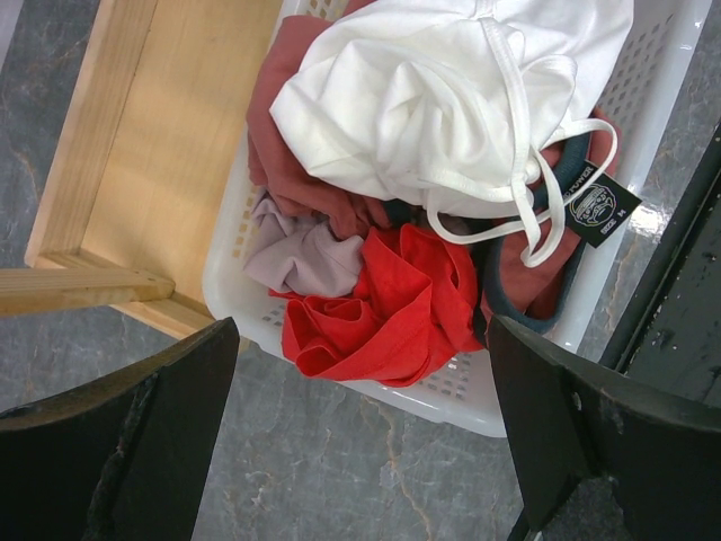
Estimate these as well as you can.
If the picture stays fixed, which way must the frame move to put the white perforated plastic basket near (647, 99) in the centre, right or left? -> right
To put the white perforated plastic basket near (647, 99) at the image centre by turning the camera, should the camera turn right or left? -> right
